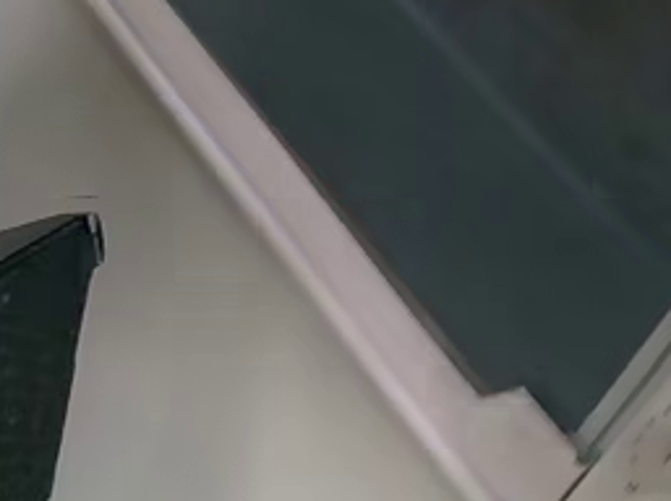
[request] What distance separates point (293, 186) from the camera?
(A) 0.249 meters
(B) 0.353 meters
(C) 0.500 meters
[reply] (A) 0.249 meters
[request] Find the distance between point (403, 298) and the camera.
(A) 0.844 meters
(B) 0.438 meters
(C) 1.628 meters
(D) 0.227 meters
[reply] (D) 0.227 meters
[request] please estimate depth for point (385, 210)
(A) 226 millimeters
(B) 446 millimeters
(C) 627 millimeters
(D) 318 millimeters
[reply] (A) 226 millimeters
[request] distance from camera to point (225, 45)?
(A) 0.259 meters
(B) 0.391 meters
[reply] (A) 0.259 meters
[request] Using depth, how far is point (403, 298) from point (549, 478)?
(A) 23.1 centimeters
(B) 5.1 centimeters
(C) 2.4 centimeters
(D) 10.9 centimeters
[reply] (B) 5.1 centimeters
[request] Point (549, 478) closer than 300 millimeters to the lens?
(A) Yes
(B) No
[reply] (A) Yes
